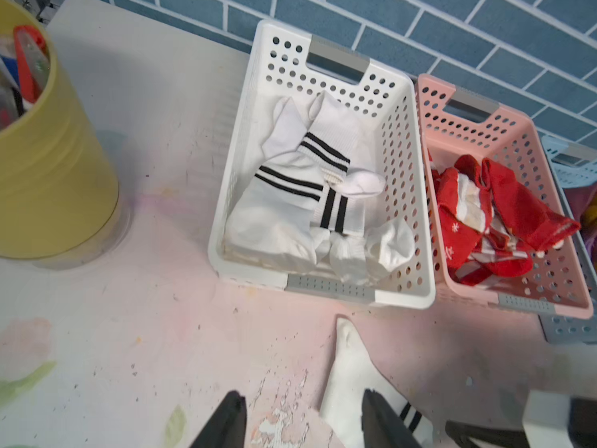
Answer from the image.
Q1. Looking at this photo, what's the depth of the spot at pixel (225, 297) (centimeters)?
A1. 27.9

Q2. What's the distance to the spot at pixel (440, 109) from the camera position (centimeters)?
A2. 42.3

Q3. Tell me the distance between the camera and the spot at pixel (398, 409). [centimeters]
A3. 27.8

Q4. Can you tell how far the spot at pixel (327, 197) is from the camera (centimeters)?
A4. 35.7

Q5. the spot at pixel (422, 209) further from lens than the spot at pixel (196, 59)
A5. no

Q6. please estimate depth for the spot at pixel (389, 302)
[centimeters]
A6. 23.9

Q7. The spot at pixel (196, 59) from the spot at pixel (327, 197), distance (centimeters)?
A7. 26.5

